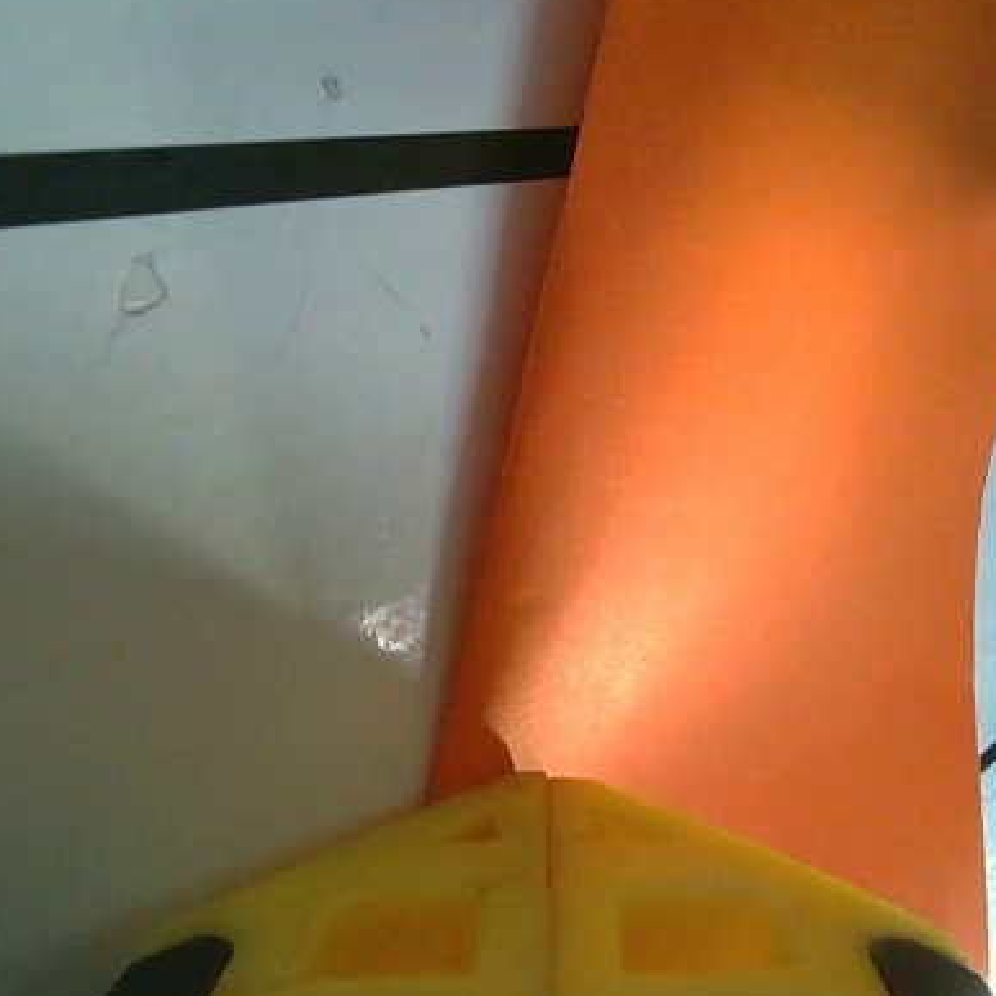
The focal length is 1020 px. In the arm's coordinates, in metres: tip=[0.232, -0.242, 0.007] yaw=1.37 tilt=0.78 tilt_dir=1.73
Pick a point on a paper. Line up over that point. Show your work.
Paper: at (806, 353)
Spot straight below the gripper: (522, 825)
Error right in the image ≈ 0.037 m
Error up in the image ≈ 0.041 m
Image right, in the arm's axes = (cos(yaw), sin(yaw)) = (cos(1.37), sin(1.37)) = (0.199, 0.980)
Image up, in the arm's axes = (-sin(yaw), cos(yaw)) = (-0.980, 0.199)
Move = error right × image right + error up × image up = 0.037 × (0.199, 0.980) + 0.041 × (-0.980, 0.199) = (-0.033, 0.044) m
Goal = tip + move = (0.232, -0.242) + (-0.033, 0.044) = (0.199, -0.198) m
Distance to move = √((-0.033)² + 0.044²) = 0.055 m
Lined up before the move (within 0.02 m)? 0.055 ≥ 0.02, so no
